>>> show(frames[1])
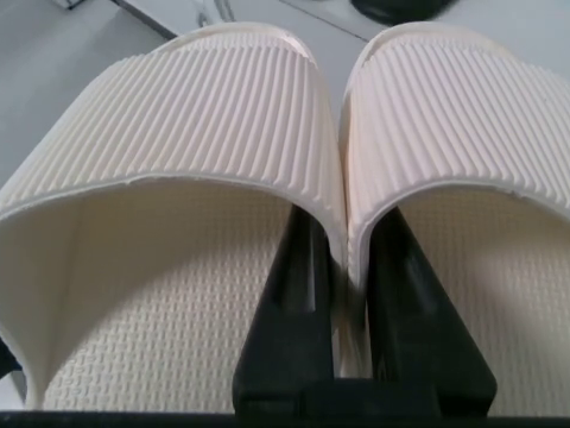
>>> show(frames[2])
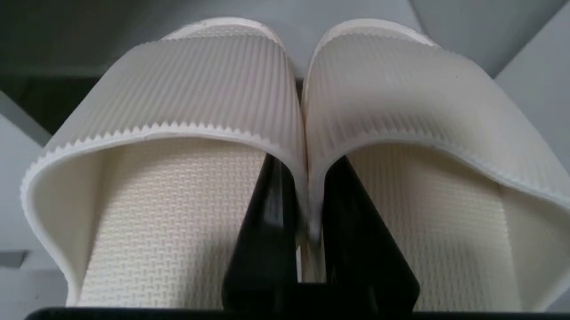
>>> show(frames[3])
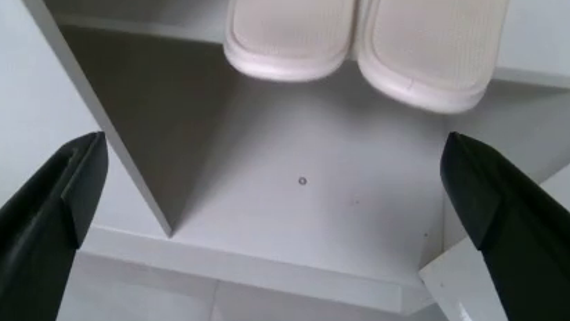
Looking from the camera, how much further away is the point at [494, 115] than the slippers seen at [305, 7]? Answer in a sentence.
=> The difference in camera distance, the point at [494, 115] minus the slippers seen at [305, 7], is 10.0 cm.
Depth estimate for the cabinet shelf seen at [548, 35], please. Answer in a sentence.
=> The z-distance from the camera to the cabinet shelf seen at [548, 35] is 25.8 cm.
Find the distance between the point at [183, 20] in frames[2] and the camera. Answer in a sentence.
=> The range from the camera to the point at [183, 20] in frames[2] is 22.8 cm.
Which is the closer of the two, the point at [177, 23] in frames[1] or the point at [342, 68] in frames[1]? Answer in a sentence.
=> In the depth comparison of the point at [177, 23] in frames[1] and the point at [342, 68] in frames[1], the closer one is the point at [342, 68] in frames[1].
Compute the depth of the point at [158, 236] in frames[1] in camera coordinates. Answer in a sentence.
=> The point at [158, 236] in frames[1] appears at a camera distance of 13.3 cm.
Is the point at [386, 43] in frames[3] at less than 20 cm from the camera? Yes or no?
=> no
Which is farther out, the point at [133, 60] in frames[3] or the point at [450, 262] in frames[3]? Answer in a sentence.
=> As for the point at [133, 60] in frames[3] and the point at [450, 262] in frames[3], the farther away is the point at [133, 60] in frames[3].
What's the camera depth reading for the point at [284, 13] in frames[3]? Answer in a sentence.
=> The point at [284, 13] in frames[3] sits 25.6 cm from the camera.
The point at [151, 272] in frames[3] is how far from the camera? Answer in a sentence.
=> As far as I can tell, the point at [151, 272] in frames[3] is 57.8 cm from the camera.
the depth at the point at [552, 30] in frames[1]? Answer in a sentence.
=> The point at [552, 30] in frames[1] is at a depth of 26.1 cm.
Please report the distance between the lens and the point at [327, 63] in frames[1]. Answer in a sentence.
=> From the lens, the point at [327, 63] in frames[1] is about 38.5 cm away.
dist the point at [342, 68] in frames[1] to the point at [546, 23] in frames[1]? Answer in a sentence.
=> The vector from the point at [342, 68] in frames[1] to the point at [546, 23] in frames[1] has a length of 17.1 cm.
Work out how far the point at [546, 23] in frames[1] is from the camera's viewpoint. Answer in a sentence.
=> The point at [546, 23] in frames[1] is at a depth of 26.4 cm.
